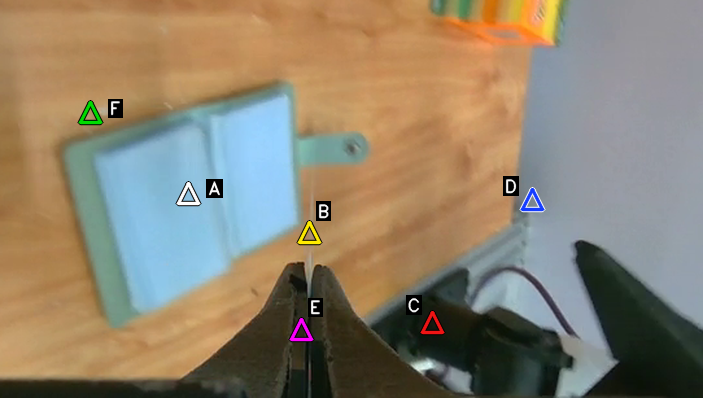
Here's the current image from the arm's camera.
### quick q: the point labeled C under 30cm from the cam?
No

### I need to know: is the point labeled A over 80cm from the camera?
No

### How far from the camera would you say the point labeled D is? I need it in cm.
~82.3cm

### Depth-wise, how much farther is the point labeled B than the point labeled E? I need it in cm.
~32.7cm

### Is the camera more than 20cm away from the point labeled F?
Yes

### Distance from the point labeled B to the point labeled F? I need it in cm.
~19.7cm

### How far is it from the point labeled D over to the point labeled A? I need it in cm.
~61.9cm

